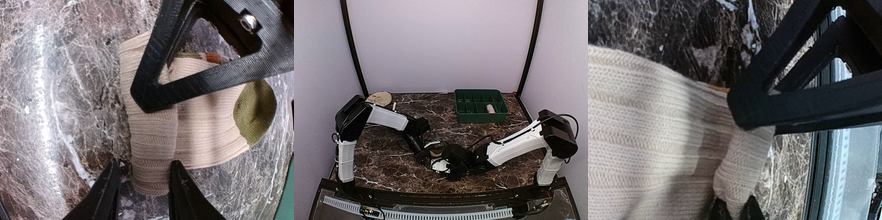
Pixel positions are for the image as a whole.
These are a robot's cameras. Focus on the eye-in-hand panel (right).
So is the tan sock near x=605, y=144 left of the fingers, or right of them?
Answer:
From what I can see, left.
